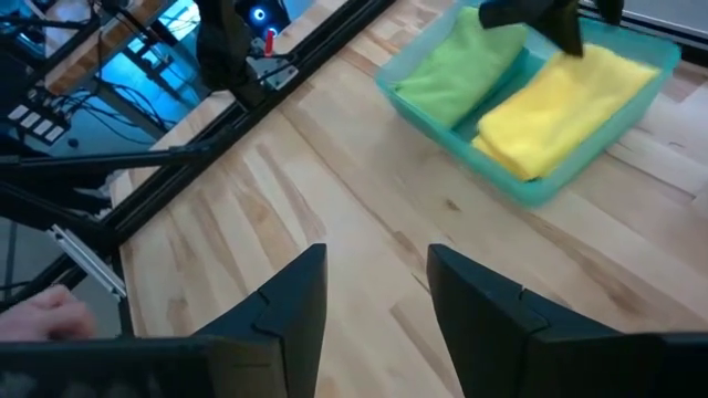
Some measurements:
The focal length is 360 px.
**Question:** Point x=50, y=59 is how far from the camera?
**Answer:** Approximately 135.1 cm

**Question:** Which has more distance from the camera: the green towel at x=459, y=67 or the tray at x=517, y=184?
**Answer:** The green towel

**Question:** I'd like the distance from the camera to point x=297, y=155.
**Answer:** Approximately 55.3 cm

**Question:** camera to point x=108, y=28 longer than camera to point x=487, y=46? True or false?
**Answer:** True

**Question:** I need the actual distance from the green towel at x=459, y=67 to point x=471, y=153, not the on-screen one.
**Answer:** Approximately 12.3 cm

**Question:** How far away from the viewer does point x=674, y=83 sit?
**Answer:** Approximately 36.6 cm

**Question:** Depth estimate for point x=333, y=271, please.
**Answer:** Approximately 43.1 cm

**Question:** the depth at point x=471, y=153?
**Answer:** Approximately 37.5 cm

